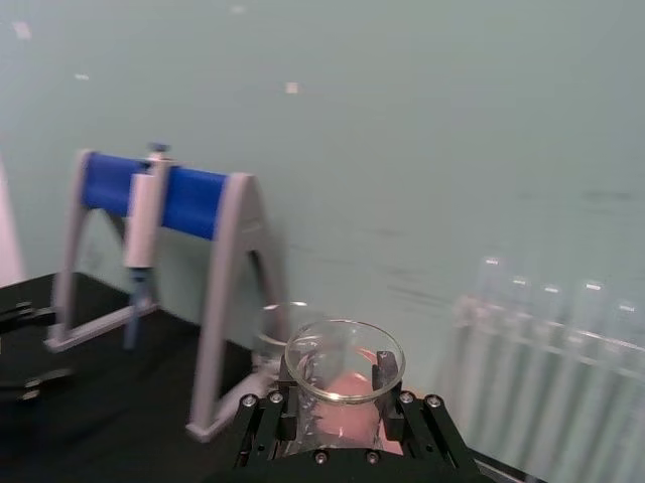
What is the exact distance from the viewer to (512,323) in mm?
336

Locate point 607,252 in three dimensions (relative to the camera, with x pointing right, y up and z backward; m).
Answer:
(0.229, -0.008, -0.313)

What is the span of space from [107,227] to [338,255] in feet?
1.60

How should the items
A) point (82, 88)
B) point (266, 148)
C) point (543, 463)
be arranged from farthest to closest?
1. point (82, 88)
2. point (266, 148)
3. point (543, 463)

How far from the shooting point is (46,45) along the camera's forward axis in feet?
2.22

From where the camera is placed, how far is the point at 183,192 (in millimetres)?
429

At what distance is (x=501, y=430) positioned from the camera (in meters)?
0.40

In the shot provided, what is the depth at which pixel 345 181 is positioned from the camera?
1.407 feet

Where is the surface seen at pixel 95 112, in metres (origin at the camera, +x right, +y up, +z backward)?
(-0.371, 0.215, -0.650)

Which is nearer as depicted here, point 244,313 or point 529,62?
point 529,62

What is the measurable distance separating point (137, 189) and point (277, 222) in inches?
6.43

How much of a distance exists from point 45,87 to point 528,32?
2.569 feet

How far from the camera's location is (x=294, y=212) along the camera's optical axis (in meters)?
0.48

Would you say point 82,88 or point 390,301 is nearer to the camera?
point 390,301

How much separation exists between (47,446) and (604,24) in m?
0.61

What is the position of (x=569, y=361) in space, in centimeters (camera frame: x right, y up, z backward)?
(22.1, -10.6, -34.7)

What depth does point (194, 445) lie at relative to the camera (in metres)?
0.41

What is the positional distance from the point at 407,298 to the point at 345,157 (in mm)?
164

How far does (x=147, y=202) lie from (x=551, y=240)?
39.3 centimetres

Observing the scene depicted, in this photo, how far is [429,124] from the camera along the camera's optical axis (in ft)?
1.20

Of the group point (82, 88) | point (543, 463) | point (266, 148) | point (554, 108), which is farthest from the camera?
point (82, 88)

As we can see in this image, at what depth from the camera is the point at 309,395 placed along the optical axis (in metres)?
0.14

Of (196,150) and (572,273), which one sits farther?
(196,150)
